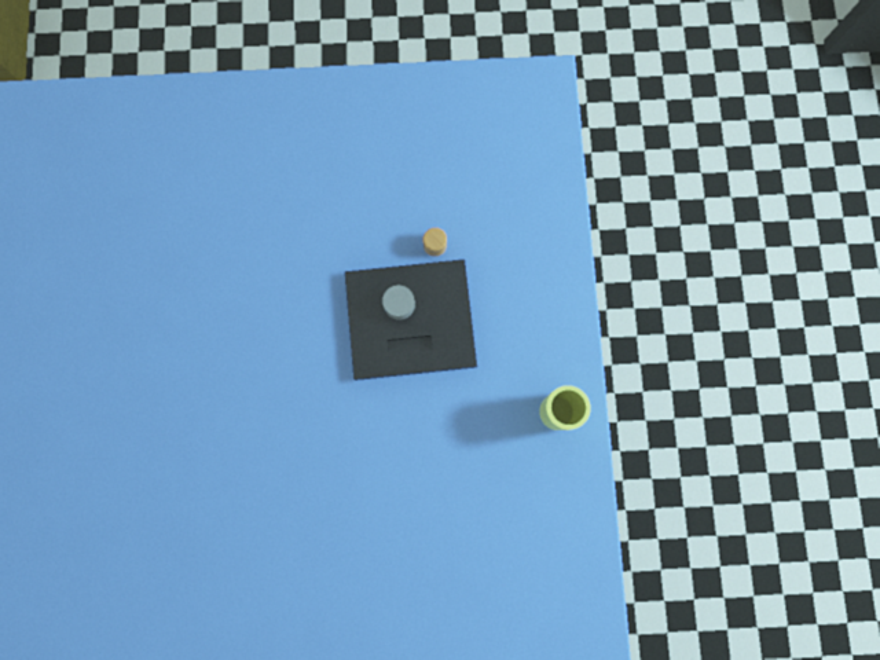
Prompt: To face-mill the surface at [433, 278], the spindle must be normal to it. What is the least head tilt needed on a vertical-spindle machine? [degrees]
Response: 0 deg

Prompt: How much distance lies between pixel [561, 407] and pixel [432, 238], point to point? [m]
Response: 0.187 m

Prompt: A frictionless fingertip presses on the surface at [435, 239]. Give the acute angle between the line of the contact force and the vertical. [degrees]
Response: 1 deg

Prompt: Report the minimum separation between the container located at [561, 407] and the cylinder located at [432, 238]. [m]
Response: 0.158 m

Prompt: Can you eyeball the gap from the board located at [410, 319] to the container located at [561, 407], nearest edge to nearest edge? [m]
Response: 0.064 m

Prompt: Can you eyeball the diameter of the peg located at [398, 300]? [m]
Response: 0.027 m

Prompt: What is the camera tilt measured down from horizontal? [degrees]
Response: 80 deg

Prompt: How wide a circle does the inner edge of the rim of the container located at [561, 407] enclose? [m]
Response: 0.028 m

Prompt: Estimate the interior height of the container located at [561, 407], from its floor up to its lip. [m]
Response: 0.052 m

